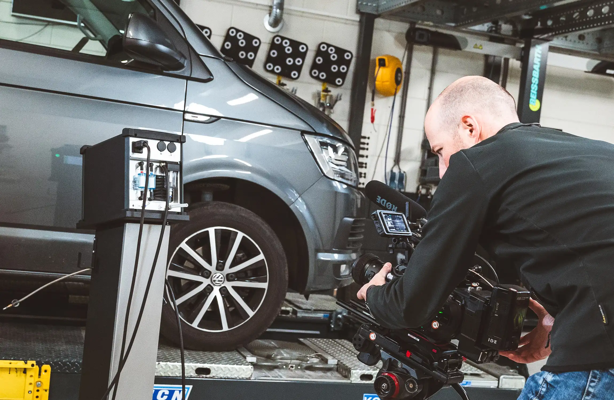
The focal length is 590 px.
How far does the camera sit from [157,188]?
1.58m

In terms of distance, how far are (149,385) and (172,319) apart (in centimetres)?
95

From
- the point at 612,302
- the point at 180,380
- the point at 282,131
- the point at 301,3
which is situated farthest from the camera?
the point at 301,3

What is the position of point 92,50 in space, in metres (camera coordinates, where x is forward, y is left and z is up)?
(2.59, 0.94, 0.66)

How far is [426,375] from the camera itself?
1593 mm

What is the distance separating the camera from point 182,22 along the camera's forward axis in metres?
2.60

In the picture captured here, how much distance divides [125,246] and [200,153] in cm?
104

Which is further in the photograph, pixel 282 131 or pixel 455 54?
pixel 455 54

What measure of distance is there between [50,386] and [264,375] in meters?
0.80

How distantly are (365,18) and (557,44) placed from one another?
220 centimetres

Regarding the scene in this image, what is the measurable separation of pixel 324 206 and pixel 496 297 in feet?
4.77

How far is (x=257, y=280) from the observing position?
262 centimetres

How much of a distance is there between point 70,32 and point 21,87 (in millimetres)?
391

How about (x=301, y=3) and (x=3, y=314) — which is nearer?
(x=3, y=314)

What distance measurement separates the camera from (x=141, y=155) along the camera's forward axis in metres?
1.56

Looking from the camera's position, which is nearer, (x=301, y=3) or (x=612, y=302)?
(x=612, y=302)

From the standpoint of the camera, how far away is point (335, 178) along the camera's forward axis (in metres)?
2.81

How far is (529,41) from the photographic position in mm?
6312

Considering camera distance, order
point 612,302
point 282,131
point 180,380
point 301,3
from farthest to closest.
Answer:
1. point 301,3
2. point 282,131
3. point 180,380
4. point 612,302

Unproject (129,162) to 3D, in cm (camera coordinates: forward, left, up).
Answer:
(154, 46, 10)

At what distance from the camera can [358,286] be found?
4.83 meters

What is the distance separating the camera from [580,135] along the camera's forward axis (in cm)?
745

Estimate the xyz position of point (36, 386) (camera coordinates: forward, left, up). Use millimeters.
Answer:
(2066, 946, -651)
